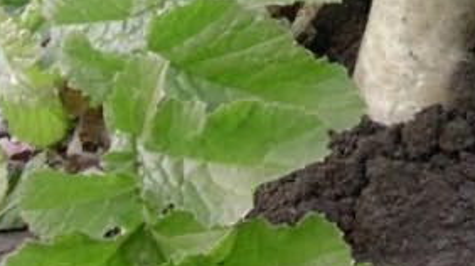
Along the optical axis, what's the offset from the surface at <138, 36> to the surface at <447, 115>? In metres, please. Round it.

0.21 m

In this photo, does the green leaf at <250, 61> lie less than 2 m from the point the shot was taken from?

yes

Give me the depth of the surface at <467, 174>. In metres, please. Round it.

0.99 m

